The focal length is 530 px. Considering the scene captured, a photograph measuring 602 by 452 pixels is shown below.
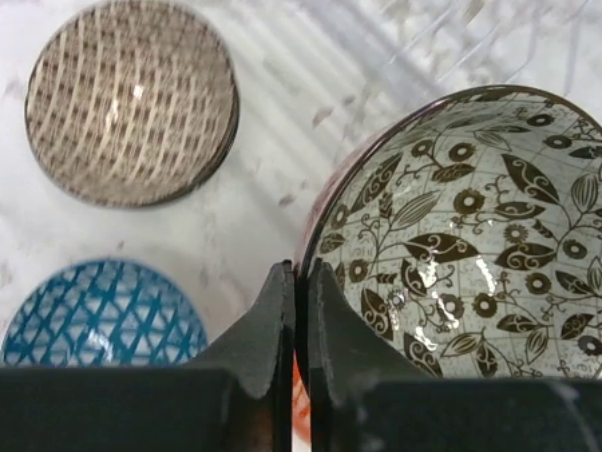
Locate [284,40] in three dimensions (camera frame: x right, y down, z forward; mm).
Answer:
(-12, -128, 357)

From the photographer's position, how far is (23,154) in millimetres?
363

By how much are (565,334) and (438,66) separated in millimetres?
221

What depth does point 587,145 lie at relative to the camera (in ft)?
0.511

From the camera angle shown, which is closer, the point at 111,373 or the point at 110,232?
the point at 111,373

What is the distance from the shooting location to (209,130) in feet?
1.042

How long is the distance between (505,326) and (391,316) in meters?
0.042

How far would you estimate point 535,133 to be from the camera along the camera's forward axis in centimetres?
16.4

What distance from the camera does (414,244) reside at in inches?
7.47

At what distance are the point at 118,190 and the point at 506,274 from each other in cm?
20.8

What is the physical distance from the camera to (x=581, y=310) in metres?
0.175

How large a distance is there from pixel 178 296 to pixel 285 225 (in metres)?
0.088

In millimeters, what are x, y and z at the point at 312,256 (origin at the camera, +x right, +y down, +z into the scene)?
(3, 8, 136)

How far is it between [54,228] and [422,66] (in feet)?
0.886

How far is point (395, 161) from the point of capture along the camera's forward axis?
0.569ft

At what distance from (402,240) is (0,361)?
232 mm

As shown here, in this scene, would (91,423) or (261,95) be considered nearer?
(91,423)

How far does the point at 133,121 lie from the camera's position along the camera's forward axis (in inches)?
12.99

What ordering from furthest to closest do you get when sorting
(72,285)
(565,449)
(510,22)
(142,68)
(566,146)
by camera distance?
1. (510,22)
2. (142,68)
3. (72,285)
4. (566,146)
5. (565,449)

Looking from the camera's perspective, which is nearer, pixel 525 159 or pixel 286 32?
pixel 525 159

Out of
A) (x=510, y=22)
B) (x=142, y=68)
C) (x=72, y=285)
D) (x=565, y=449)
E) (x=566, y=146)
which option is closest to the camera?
(x=565, y=449)

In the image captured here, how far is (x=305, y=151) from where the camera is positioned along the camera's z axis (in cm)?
34.6

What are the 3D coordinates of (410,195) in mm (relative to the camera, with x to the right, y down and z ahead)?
(38, -11, 185)
